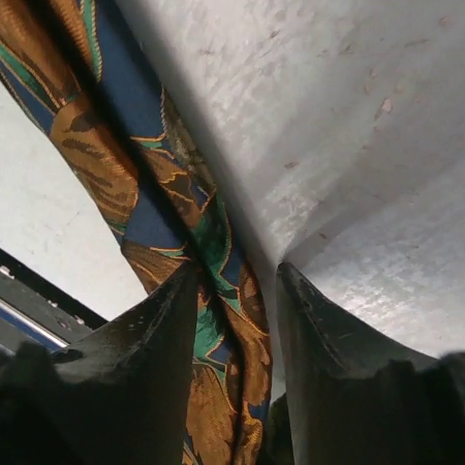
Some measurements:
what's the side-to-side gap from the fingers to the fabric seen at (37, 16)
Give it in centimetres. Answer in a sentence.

Compared with the fingertips, the fabric sits off to the side by 4.7 cm left.

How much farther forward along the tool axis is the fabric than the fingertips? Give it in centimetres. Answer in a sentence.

Looking down the gripper's axis, the fingertips are behind the fabric by 2.4 cm.

